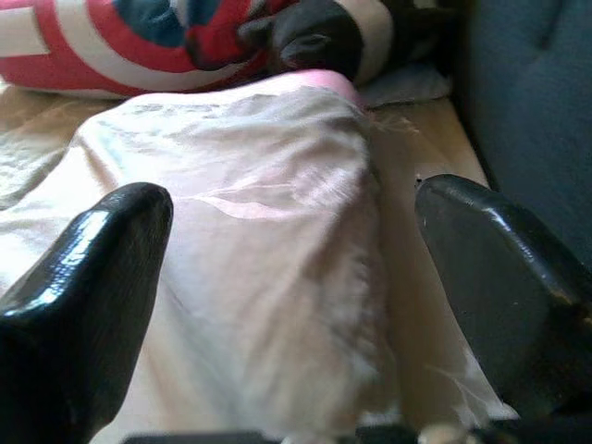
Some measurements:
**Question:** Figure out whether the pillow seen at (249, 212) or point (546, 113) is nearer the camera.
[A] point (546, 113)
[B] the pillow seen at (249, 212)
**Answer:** [B] the pillow seen at (249, 212)

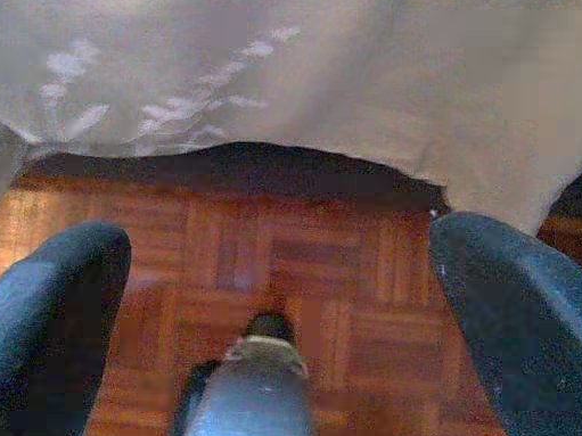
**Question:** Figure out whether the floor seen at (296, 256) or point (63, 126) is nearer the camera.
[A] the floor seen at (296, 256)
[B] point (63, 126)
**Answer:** [B] point (63, 126)

